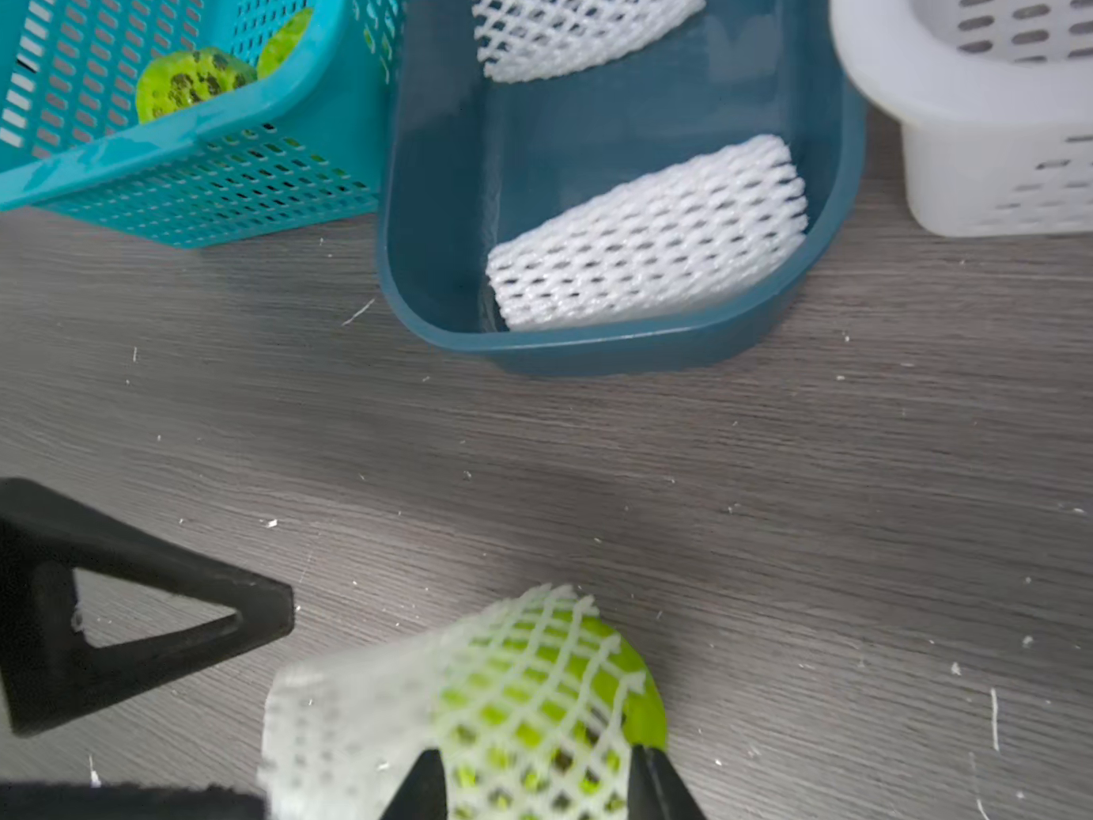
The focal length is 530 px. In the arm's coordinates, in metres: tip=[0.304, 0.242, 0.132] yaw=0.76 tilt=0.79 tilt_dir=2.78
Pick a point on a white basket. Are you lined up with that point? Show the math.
White basket: pixel (1091, 110)
Where the gripper would land, going straight down: (643, 708)
Error right in the picture ≈ 0.096 m
Error up in the picture ≈ 0.106 m
Picture right, in the arm's axes = (cos(yaw), sin(yaw)) = (cos(0.76), sin(0.76)) = (0.725, 0.689)
Picture up, in the arm's axes = (-sin(yaw), cos(yaw)) = (-0.689, 0.725)
Move = error right · picture right + error up · picture up = 0.096 · (0.725, 0.689) + 0.106 · (-0.689, 0.725) = (-0.003, 0.143) m
Target = tip + move = (0.304, 0.242) + (-0.003, 0.143) = (0.301, 0.385) m
Distance to move = √((-0.003)² + 0.143²) = 0.143 m
Lined up (within 0.02 m)? 0.143 ≥ 0.02, so no
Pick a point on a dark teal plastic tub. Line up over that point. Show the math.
Dark teal plastic tub: pixel (505, 156)
Where the gripper would land, going straight down: (643, 708)
Error right in the picture ≈ -0.067 m
Error up in the picture ≈ 0.223 m
Picture right, in the arm's axes = (cos(yaw), sin(yaw)) = (cos(0.76), sin(0.76)) = (0.725, 0.689)
Picture up, in the arm's axes = (-sin(yaw), cos(yaw)) = (-0.689, 0.725)
Move = error right · picture right + error up · picture up = -0.067 · (0.725, 0.689) + 0.223 · (-0.689, 0.725) = (-0.202, 0.116) m
Target = tip + move = (0.304, 0.242) + (-0.202, 0.116) = (0.102, 0.358) m
Distance to move = √((-0.202)² + 0.116²) = 0.233 m
Lined up already (within 0.02 m)? 0.233 ≥ 0.02, so no
